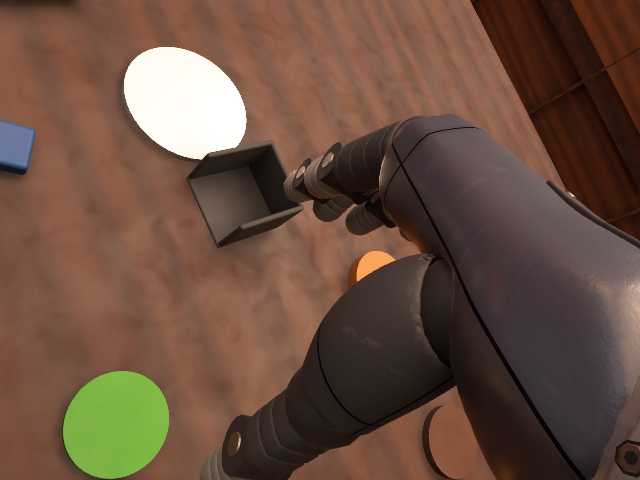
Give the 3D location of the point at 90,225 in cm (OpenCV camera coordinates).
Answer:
(-15.1, -1.0, 33.3)

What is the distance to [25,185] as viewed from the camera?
0.318m

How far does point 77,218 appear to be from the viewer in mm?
330

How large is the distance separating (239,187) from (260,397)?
16.3 cm

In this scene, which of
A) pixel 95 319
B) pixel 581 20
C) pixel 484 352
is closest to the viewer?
pixel 484 352

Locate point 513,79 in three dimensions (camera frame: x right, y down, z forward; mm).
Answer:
(647, -536, 1689)

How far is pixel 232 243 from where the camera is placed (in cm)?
38.9

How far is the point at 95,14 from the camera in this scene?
38.7 cm

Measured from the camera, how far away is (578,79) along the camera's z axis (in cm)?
154.8

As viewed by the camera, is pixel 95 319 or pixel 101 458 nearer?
pixel 101 458

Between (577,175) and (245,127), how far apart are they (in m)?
1.503

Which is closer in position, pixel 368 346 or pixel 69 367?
pixel 368 346

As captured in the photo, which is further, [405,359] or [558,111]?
[558,111]

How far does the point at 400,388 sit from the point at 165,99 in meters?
0.347

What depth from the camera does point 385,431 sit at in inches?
16.28

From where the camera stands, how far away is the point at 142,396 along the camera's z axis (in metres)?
0.312

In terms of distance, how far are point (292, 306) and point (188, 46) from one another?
23.6 centimetres

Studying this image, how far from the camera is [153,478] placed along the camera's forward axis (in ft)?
1.003

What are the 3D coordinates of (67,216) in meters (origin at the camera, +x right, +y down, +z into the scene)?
(-0.163, -0.015, 0.327)

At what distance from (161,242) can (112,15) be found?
18.8cm

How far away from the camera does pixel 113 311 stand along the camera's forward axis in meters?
0.324

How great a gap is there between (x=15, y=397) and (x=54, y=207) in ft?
0.383

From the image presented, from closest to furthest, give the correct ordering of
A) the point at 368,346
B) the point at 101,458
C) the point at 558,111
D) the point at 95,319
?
the point at 368,346
the point at 101,458
the point at 95,319
the point at 558,111
